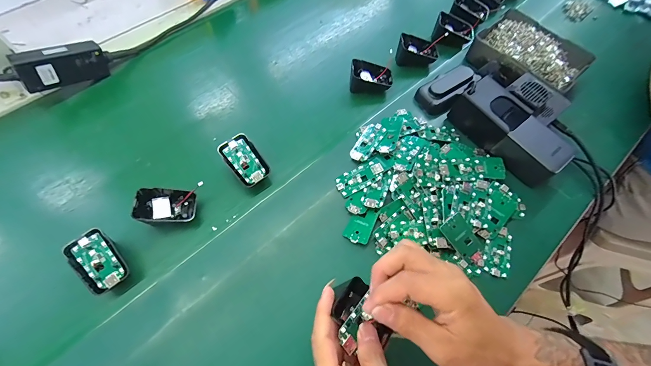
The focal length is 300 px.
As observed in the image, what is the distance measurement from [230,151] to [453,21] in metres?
0.467

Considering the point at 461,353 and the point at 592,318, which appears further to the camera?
the point at 592,318

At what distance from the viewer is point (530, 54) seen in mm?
482

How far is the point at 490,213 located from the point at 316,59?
374 mm

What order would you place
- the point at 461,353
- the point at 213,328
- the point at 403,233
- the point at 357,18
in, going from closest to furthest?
the point at 461,353 → the point at 213,328 → the point at 403,233 → the point at 357,18

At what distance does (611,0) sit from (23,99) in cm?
111.6

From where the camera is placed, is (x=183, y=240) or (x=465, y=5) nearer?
(x=183, y=240)

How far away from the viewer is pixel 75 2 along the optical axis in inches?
24.43

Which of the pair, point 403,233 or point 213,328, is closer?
point 213,328

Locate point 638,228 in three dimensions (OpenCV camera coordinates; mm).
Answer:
(606, 89, 588)

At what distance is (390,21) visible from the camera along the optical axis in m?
0.583

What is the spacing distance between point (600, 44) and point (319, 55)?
52.1 centimetres

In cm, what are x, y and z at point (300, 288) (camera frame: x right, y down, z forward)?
(-2.9, 12.2, 35.0)

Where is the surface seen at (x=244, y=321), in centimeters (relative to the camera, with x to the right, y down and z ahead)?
(-8.9, 15.3, 33.4)

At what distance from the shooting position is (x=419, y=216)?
0.382m

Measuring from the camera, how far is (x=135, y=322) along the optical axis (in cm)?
34.1

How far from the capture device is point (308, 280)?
0.354 meters

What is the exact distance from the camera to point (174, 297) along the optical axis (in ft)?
1.146

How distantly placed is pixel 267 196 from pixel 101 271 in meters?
0.207

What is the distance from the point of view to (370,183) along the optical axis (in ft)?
1.326

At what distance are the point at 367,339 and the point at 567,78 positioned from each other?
516mm

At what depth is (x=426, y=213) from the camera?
375 mm

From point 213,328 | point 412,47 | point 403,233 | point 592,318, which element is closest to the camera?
point 213,328
